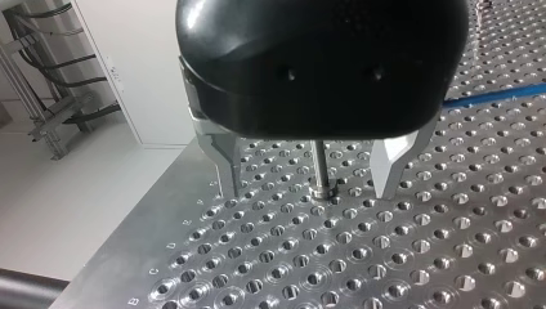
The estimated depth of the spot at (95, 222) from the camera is 1445 mm.
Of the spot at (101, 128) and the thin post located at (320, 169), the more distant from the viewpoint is the spot at (101, 128).
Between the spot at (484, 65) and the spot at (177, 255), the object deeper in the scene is the spot at (484, 65).
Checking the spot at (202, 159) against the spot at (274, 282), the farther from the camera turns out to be the spot at (202, 159).
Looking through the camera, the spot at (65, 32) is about 1806 mm away.
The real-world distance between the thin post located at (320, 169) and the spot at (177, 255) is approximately 101 mm.
